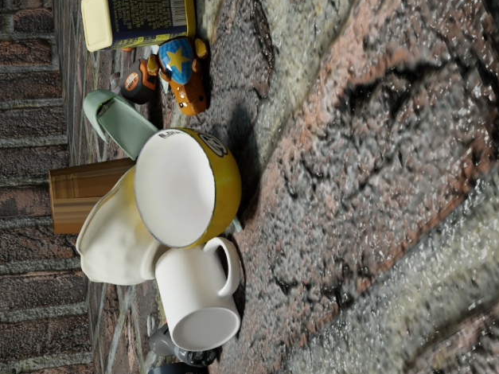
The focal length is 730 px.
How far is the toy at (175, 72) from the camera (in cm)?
83.4
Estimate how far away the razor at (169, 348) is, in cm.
90.3
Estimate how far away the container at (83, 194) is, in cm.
115.6
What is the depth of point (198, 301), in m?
0.736
